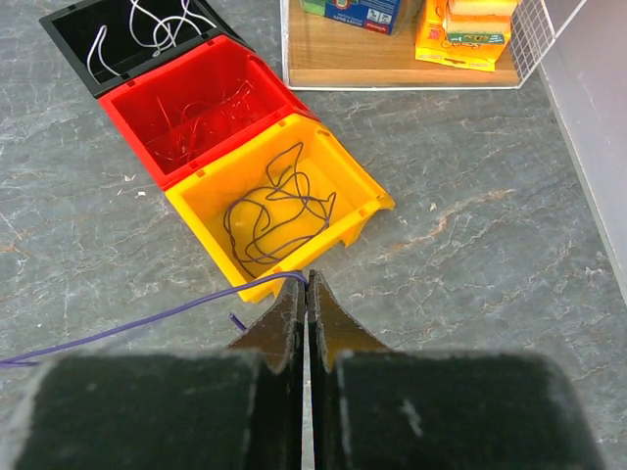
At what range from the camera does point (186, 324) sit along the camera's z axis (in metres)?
0.36

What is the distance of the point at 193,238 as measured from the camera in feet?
1.28

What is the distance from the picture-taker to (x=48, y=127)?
1.399 feet

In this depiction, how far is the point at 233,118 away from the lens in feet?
1.44

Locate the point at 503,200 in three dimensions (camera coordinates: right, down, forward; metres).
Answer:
(0.216, -0.040, 0.430)

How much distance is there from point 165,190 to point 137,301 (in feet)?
0.39

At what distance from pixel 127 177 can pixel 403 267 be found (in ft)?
1.01

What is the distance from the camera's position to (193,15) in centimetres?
43.1

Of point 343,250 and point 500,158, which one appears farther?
point 500,158

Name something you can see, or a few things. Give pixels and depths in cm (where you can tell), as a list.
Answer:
- cable (147, 321)
- yellow bin (333, 240): 32.8 cm

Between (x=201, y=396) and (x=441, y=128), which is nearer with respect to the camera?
(x=201, y=396)

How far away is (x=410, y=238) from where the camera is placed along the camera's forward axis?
405 mm

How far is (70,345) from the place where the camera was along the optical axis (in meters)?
0.35

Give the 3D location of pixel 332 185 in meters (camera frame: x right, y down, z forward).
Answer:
(0.022, -0.054, 0.411)

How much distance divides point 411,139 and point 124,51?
0.35 m

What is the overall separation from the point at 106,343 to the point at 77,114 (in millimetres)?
266

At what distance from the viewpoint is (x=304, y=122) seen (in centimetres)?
36.6

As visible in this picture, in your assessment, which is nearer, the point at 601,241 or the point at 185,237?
the point at 185,237
